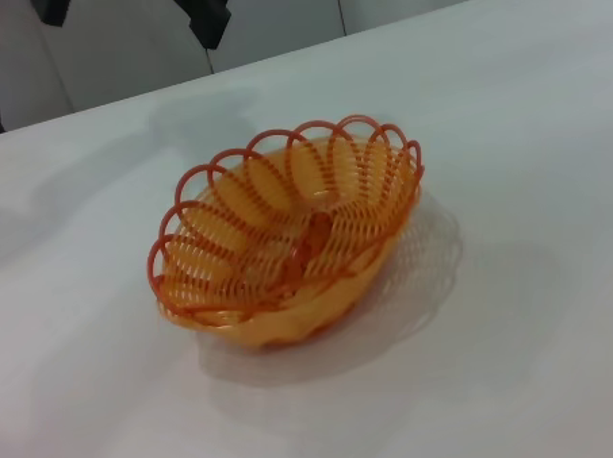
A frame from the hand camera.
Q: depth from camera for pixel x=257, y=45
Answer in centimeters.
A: about 220 cm
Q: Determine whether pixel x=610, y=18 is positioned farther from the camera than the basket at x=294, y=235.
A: yep
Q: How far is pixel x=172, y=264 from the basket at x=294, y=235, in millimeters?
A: about 77 mm
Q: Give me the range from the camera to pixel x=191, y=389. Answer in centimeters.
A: about 40 cm
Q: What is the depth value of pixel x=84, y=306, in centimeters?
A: about 48 cm
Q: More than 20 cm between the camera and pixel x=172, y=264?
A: yep
